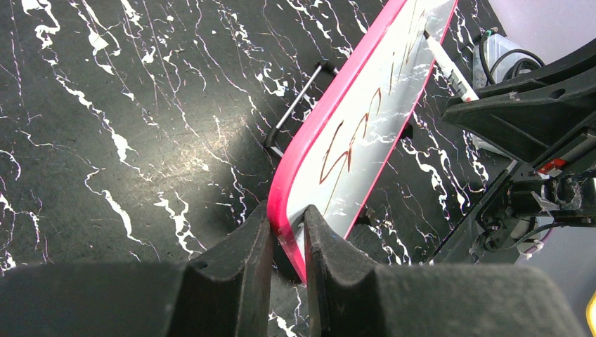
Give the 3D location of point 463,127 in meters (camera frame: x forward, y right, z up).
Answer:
(0.266, 0.151, 0.039)

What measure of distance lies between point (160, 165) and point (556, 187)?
1.802 feet

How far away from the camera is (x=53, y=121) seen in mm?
279

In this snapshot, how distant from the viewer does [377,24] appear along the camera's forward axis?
0.127 meters

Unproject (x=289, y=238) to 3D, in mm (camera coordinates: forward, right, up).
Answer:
(128, -1, -28)

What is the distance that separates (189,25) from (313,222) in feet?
1.065

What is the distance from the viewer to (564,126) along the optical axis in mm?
217

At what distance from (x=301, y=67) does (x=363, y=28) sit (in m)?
0.135

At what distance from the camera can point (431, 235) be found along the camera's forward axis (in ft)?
1.487

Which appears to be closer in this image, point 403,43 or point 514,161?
point 403,43

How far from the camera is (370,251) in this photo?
15.88 inches

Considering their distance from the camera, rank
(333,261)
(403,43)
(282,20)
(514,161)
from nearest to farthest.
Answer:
1. (333,261)
2. (403,43)
3. (282,20)
4. (514,161)

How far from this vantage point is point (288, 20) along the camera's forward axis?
0.402 meters

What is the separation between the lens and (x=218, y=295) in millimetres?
46

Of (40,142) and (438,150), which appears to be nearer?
(40,142)

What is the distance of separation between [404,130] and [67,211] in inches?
16.66

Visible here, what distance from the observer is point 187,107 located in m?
0.332
